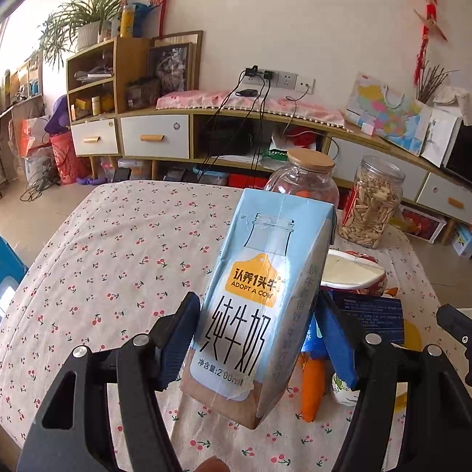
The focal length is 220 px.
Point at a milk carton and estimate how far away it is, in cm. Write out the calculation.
Position in the image: (258, 309)
Opposite edges: (206, 291), (308, 322)
Apparent size = sqrt((308 - 206)**2 + (322 - 291)**2) = 107 px
Actual size ~ 4.7 cm
Distance = focal length * actual size / apparent size = 220 * 4.7 / 107 = 9.7 cm
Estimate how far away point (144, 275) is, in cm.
28.6
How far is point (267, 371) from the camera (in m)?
0.079
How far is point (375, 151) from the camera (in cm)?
74.9
